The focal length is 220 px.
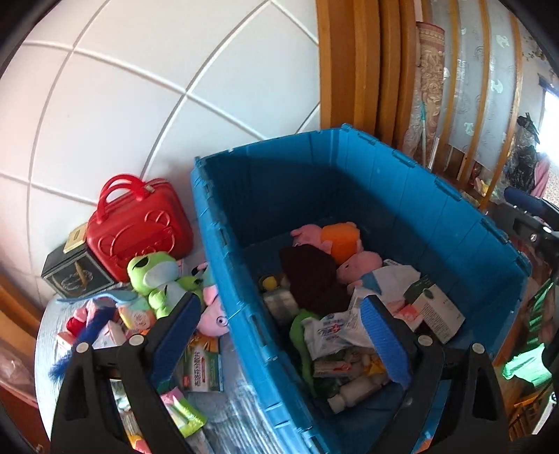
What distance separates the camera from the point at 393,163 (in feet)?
1.25

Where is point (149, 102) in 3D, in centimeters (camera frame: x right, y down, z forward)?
(-34.3, -35.6, 40.9)

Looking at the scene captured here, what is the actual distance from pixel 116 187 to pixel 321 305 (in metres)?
0.51

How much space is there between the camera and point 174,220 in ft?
1.64

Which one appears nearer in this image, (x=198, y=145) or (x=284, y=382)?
(x=284, y=382)

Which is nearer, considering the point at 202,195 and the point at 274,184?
the point at 202,195

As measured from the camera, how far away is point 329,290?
0.36 m

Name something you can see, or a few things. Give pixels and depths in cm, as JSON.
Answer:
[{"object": "green frog toy", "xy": [157, 276], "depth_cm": 39.4}, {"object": "red case", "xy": [136, 224], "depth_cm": 44.0}, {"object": "counter", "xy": [227, 405], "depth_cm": 31.9}]

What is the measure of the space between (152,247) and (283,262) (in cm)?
35.3

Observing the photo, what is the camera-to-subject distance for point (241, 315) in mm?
173

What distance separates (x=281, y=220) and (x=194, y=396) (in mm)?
496

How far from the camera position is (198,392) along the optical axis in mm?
335

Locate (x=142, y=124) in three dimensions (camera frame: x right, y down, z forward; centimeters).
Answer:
(-37.0, -30.3, 43.7)

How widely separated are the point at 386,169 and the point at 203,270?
1.555 ft

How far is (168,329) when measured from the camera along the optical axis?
0.251ft

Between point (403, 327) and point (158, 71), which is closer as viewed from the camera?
point (403, 327)

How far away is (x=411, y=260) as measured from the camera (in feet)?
1.33

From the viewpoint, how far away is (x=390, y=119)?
2.210ft
